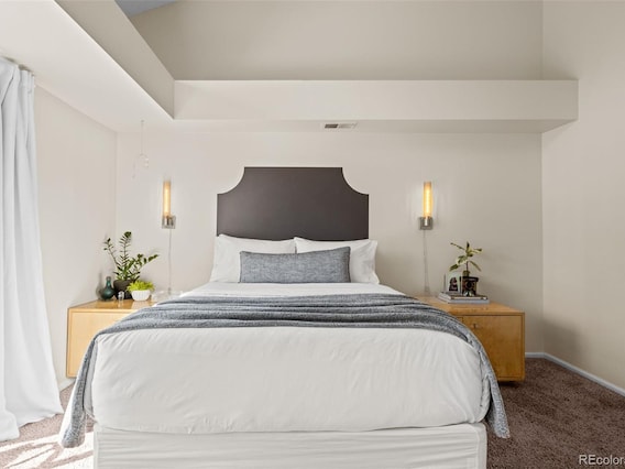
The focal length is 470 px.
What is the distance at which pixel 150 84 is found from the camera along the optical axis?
3235mm

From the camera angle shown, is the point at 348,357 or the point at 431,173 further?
the point at 431,173

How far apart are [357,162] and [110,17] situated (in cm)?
241

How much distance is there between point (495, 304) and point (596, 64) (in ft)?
6.56

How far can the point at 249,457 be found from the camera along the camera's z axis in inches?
75.5

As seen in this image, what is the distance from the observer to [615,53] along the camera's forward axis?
3.45 m

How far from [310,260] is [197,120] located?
148cm

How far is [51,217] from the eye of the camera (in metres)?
3.18

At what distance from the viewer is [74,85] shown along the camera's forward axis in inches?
118

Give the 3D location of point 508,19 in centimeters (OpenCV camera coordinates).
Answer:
(179, -197, 437)

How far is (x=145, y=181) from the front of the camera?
14.2ft

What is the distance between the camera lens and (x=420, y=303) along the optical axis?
260 cm

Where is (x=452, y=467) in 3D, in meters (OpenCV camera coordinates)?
(0.57, 0.95, 1.95)

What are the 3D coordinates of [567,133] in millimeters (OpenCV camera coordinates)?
(2138, -846, 4030)

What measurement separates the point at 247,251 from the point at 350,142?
4.60 feet

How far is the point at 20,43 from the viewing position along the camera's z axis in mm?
2369

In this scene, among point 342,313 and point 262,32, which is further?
point 262,32

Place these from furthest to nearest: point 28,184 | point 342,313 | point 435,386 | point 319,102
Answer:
1. point 319,102
2. point 28,184
3. point 342,313
4. point 435,386

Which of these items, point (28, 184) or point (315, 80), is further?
point (315, 80)

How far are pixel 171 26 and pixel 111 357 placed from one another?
3.38 meters

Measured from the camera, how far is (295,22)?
4.31 m

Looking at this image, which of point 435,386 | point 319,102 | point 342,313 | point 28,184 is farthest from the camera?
point 319,102

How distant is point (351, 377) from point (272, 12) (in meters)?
3.55
